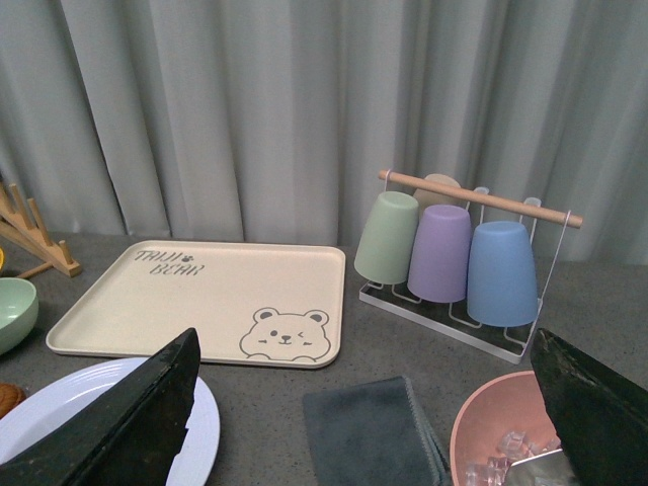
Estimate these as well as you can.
Question: distance from fingertips to the plate at (61, 406), in metres?
Answer: Around 0.438 metres, I'd say.

Question: how far away is the pink bowl at (505, 434) from the camera in this shot
(Unit: metres)
Answer: That's 0.355 metres.

Question: gripper to the grey cloth at (371, 434): go left or go right?
Answer: Right, that's it.

Question: How far ahead of your fingertips is the grey cloth at (371, 434), counting only the way the gripper faces, in metres?
Answer: It's 0.175 metres.

